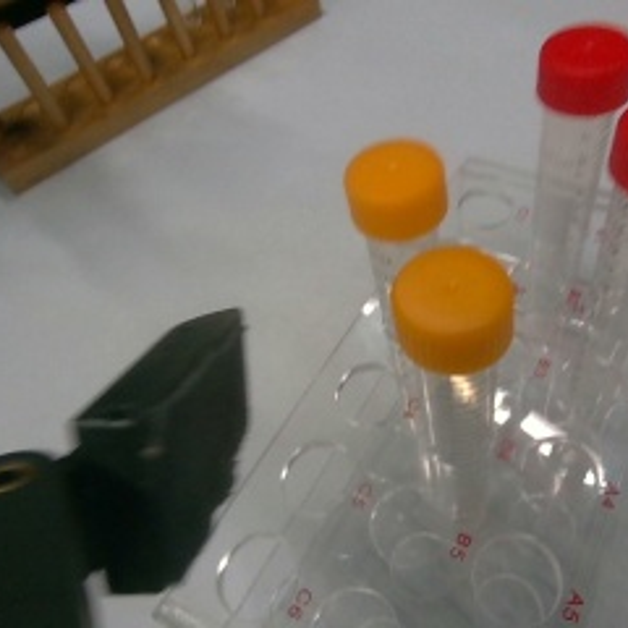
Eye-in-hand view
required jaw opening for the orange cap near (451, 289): 2 cm
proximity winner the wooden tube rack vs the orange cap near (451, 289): the orange cap
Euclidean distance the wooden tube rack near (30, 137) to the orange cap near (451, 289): 34 cm
